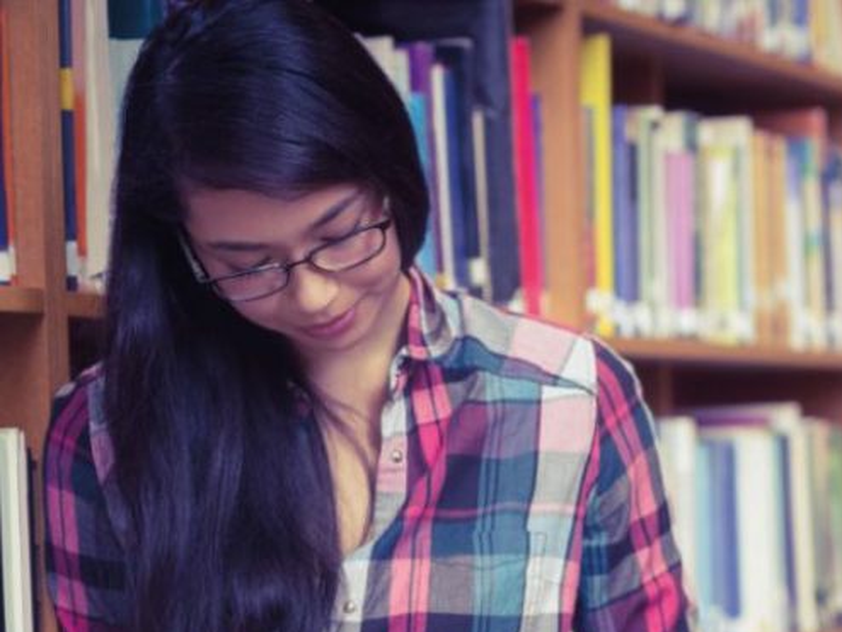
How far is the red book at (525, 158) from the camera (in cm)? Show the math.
Edges: (520, 35), (534, 314)
Real span ≈ 26.1 cm
Span in the image = sqrt((534 - 520)^2 + (314 - 35)^2) = 279 px
Focal length ≈ 3320 px
Depth = focal length * real span / span in the image = 3320 * 26.1 / 279 = 310.6 cm
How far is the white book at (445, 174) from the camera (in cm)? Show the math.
Edges: (440, 63), (450, 287)
Real span ≈ 20.3 cm
Span in the image = sqrt((450 - 440)^2 + (287 - 63)^2) = 224 px
Depth = focal length * real span / span in the image = 3320 * 20.3 / 224 = 300.9 cm
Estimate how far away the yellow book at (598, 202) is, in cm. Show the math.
Edges: (595, 33), (598, 333)
Real span ≈ 28.8 cm
Span in the image = sqrt((598 - 595)^2 + (333 - 33)^2) = 300 px
Depth = focal length * real span / span in the image = 3320 * 28.8 / 300 = 318.7 cm
